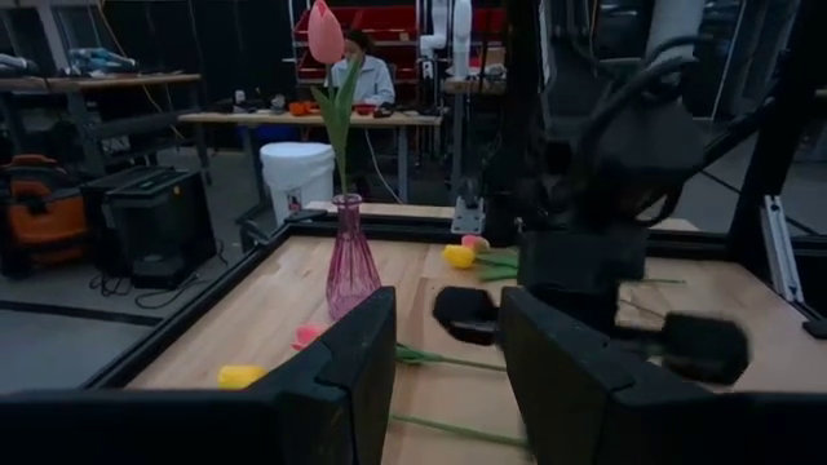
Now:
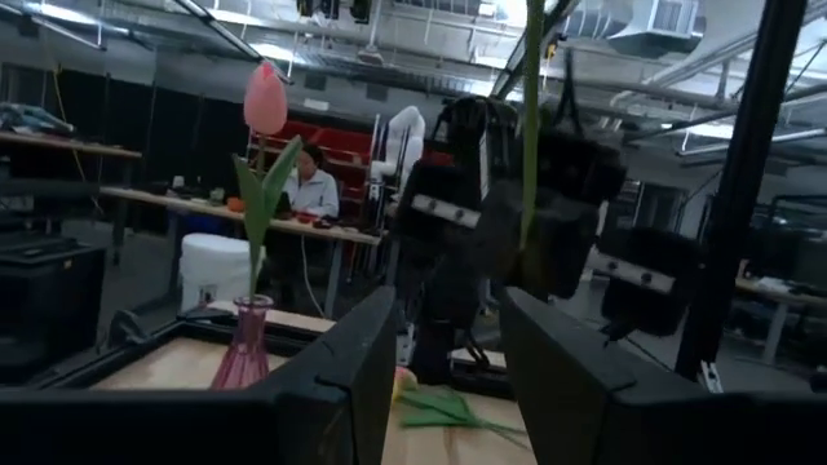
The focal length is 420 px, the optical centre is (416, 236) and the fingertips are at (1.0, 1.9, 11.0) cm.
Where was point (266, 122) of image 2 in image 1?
[330, 54]
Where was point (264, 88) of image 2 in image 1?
[323, 25]
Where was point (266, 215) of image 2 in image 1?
[343, 127]
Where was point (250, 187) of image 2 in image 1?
[326, 109]
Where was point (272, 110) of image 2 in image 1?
[334, 46]
